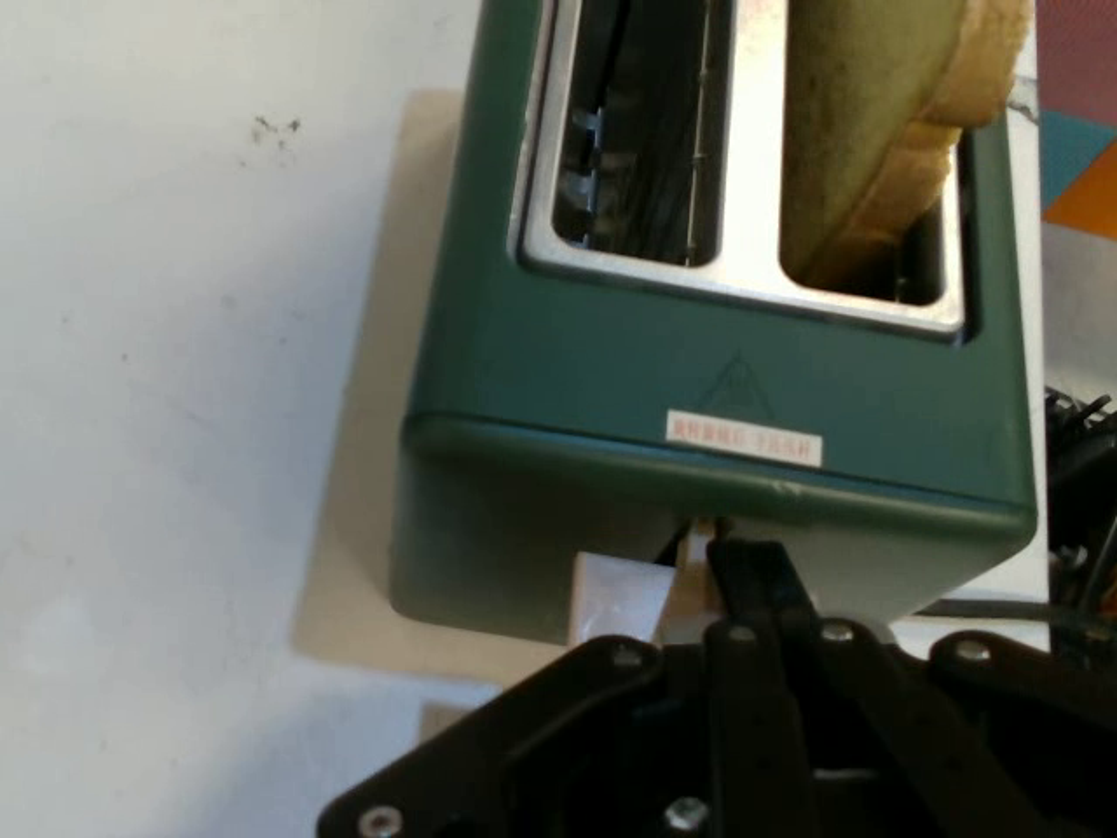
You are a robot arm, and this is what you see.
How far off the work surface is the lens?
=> The camera is at 13.2 inches.
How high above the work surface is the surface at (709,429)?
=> Its height is 6.2 inches.
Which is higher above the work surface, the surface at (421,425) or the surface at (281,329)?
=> It's the surface at (421,425).
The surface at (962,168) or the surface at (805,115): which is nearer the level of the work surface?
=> The surface at (805,115) is lower.
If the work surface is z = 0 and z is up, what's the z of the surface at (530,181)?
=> Its height is 6.1 inches.
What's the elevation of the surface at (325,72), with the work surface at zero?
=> It's 0.0 inches up.
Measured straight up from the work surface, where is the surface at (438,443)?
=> Its height is 5.9 inches.
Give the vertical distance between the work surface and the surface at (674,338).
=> Its height is 6.2 inches.
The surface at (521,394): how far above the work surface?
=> It's 6.2 inches up.
